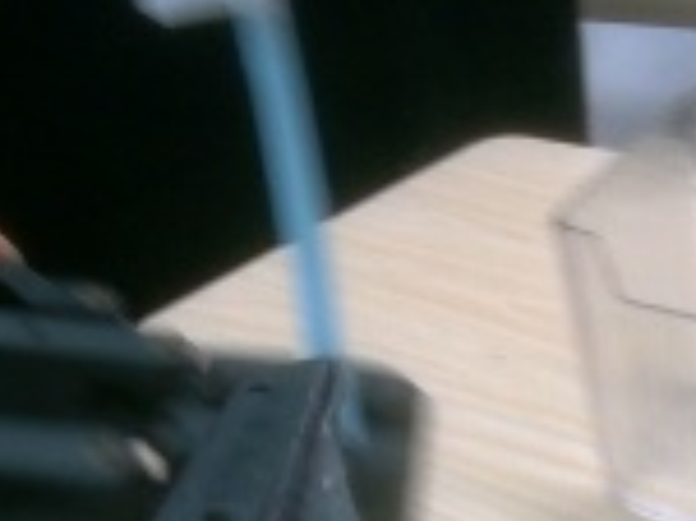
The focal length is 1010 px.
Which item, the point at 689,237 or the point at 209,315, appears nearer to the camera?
the point at 689,237

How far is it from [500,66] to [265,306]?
0.64 meters

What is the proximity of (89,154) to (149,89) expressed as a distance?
0.07 m

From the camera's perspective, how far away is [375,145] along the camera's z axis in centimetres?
100.7

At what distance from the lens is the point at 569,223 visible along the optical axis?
288 millimetres

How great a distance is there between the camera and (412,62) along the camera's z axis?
1.00 meters

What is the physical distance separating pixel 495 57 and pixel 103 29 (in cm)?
41.7

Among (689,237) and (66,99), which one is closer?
(689,237)

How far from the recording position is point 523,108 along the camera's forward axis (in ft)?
3.57

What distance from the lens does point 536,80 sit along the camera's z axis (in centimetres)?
108.2

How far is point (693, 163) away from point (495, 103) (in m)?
0.77

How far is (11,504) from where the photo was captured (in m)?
0.15

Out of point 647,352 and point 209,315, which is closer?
point 647,352

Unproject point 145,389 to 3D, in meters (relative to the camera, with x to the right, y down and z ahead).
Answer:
(-0.036, 0.024, 0.185)

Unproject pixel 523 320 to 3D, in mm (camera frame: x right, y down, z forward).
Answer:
(79, 27, 445)

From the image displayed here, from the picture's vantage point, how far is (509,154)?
2.041ft

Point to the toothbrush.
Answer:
[315, 320]

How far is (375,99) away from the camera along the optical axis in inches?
39.28
